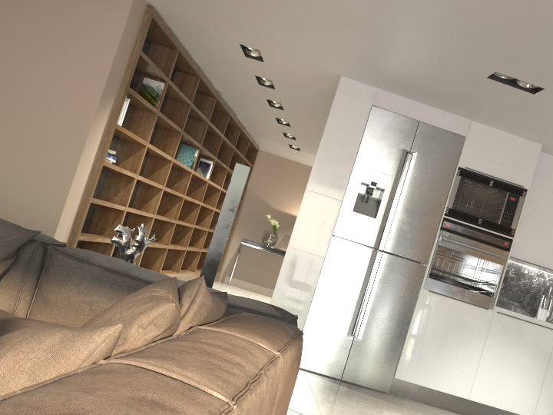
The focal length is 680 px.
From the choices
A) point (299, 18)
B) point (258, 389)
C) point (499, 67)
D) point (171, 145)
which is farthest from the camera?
point (171, 145)

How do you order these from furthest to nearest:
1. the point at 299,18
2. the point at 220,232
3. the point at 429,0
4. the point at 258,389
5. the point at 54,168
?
the point at 54,168, the point at 299,18, the point at 429,0, the point at 220,232, the point at 258,389

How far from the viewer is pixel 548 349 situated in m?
5.80

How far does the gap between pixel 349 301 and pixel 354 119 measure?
157cm

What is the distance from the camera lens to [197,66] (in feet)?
23.7

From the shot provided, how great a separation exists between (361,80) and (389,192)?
99 centimetres

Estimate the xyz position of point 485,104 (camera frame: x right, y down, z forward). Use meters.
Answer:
(1.66, -0.82, 5.25)

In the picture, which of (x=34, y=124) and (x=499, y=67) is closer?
(x=499, y=67)

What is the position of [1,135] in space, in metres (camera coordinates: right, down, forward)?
(-2.09, -0.55, 5.35)

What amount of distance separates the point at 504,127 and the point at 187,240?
484 centimetres

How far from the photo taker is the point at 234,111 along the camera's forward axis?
30.4 feet

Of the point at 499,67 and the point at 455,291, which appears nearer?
the point at 499,67

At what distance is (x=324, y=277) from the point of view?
18.9 ft

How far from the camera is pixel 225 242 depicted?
327 cm

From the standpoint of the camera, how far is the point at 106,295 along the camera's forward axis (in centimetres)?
268

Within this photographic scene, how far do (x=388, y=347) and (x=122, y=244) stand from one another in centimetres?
305

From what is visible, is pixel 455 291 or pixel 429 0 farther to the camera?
pixel 455 291

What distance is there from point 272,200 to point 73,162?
288 inches

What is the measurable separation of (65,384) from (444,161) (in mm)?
5173

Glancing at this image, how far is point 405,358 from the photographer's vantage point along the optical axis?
5.74 m

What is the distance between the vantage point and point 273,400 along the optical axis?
5.89 ft

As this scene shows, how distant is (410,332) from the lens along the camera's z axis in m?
5.76

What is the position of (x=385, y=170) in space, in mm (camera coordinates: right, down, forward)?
(950, -316, 5801)
